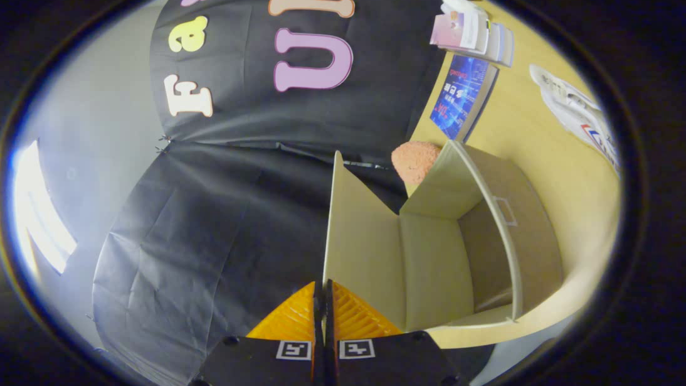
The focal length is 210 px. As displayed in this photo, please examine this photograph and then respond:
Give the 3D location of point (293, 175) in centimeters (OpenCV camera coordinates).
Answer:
(-21.7, -9.0, 88.1)

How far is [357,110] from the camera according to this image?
2.624ft

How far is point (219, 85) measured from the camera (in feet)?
2.23

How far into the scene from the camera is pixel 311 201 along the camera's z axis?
81.5cm

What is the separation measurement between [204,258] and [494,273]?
0.83 m

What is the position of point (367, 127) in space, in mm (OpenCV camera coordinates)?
(112, -331, 857)

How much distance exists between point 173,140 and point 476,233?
59.11 inches

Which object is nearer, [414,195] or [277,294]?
[414,195]

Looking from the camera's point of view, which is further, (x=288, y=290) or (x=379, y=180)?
(x=379, y=180)

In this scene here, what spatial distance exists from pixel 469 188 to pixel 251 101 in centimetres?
89.6

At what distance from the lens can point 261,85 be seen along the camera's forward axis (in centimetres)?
70.5

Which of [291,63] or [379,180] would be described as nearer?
[291,63]

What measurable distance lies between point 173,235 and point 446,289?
0.90 m

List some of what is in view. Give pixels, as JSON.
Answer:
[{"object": "table", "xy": [533, 127]}]

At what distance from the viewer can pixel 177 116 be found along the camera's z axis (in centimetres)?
78.8

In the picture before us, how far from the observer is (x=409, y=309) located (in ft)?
0.84

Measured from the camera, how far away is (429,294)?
0.28m

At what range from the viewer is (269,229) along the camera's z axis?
0.70 metres
